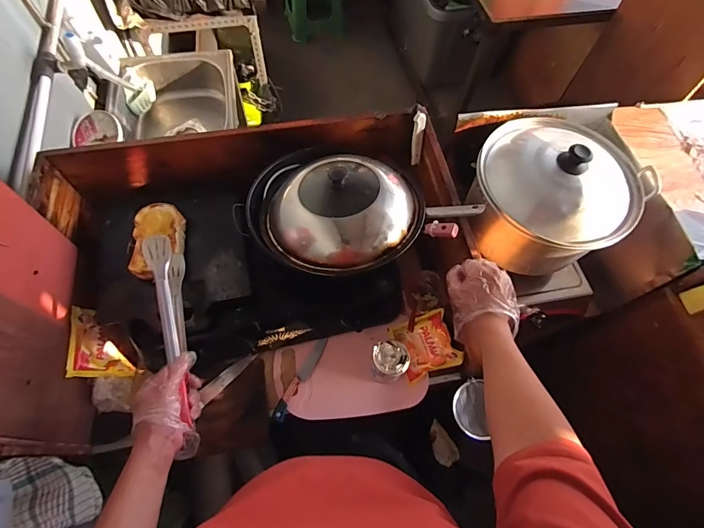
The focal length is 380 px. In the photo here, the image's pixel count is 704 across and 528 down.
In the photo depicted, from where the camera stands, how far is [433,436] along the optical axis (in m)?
1.034

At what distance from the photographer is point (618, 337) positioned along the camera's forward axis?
1.042 metres

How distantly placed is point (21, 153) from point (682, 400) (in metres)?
1.630

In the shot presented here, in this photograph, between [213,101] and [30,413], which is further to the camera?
[213,101]

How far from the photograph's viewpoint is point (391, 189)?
2.543 feet

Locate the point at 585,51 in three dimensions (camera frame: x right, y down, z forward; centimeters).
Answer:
(113.6, -103.3, 183.8)

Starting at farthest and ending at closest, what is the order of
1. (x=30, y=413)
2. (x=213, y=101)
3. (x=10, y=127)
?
(x=213, y=101) → (x=10, y=127) → (x=30, y=413)

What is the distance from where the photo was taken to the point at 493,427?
1.602 ft

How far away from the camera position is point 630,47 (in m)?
1.471

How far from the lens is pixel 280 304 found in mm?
832

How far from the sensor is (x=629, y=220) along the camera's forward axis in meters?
0.734

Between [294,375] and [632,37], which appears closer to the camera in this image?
[294,375]

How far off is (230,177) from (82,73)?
722 millimetres

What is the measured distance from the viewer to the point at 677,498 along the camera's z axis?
0.895 metres

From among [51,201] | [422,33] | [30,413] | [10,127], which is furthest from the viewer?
[422,33]

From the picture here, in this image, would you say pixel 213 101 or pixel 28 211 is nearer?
pixel 28 211

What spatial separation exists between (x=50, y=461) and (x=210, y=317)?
13.84 inches

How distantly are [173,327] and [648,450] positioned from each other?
1.166 meters

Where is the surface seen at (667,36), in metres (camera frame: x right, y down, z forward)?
(1.104, -0.798, 1.322)

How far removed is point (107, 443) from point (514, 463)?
79.4cm

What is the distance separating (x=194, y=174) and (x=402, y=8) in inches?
88.09

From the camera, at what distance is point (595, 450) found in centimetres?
108.3

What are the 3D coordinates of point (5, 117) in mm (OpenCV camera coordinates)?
(-765, -323, 834)
